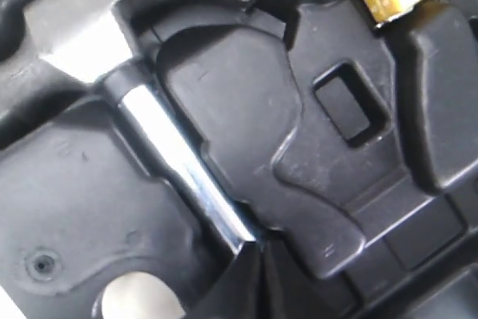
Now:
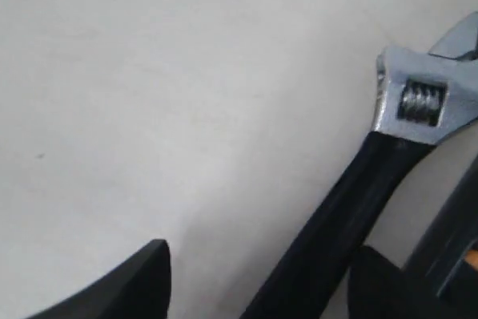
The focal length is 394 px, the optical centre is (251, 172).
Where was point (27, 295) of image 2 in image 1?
out of view
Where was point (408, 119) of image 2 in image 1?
out of view
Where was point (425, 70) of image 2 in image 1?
out of view
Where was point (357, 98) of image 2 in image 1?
out of view
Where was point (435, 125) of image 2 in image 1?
out of view
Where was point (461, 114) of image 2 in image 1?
out of view
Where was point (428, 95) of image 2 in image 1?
out of view
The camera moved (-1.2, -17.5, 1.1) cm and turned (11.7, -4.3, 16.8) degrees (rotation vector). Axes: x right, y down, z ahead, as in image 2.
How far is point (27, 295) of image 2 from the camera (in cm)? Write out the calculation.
Same point in image 1: out of view, so can't triangulate
Depth by eye ≈ 14.4 cm
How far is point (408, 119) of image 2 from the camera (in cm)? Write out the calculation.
Same point in image 1: out of view, so can't triangulate
Depth by eye ≈ 14.9 cm
